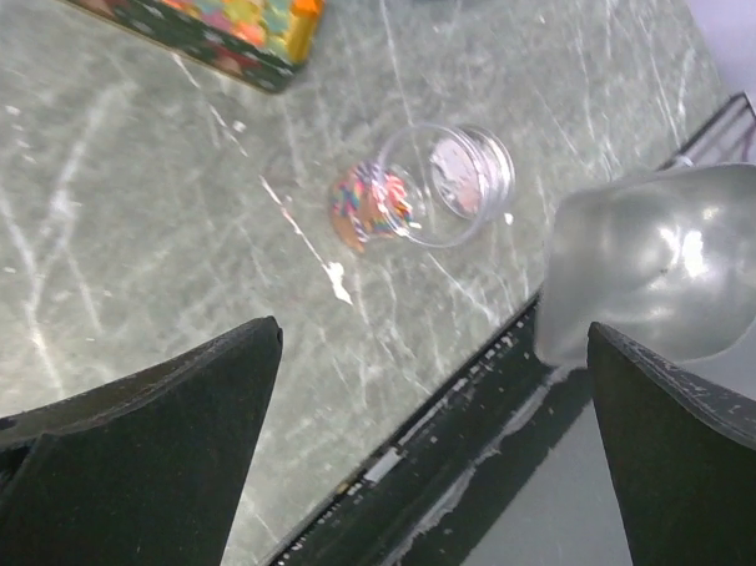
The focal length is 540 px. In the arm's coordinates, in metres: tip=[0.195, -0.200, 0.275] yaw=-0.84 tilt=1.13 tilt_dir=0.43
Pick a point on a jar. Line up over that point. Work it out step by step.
Jar: at (422, 192)
Where the gripper would land: (239, 344)
Gap right in the image ≈ 0.137 m
Gap up in the image ≈ 0.131 m
Image right, in the arm's axes = (cos(yaw), sin(yaw)) = (cos(-0.84), sin(-0.84)) = (0.667, -0.745)
Image up, in the arm's axes = (-sin(yaw), cos(yaw)) = (0.745, 0.667)
Move = gap right · image right + gap up · image up = 0.137 · (0.667, -0.745) + 0.131 · (0.745, 0.667) = (0.189, -0.015) m
New position = tip + move = (0.195, -0.200) + (0.189, -0.015) = (0.384, -0.215) m
Length of the move = √(0.189² + (-0.015)²) = 0.190 m
Lined up already (within 0.02 m)? 0.190 ≥ 0.02, so no
